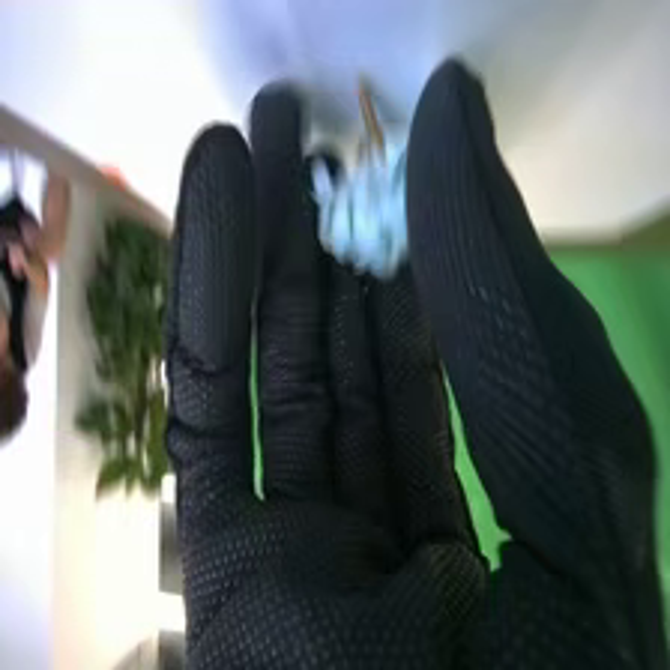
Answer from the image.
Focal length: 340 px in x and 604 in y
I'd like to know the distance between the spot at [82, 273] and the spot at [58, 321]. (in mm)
264 millimeters
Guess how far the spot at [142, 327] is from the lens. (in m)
2.669 meters
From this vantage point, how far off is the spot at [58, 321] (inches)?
91.0 inches
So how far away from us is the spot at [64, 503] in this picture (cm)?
233.4 centimeters
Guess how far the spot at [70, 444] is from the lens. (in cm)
237.9 centimeters
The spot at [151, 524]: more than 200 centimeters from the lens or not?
yep
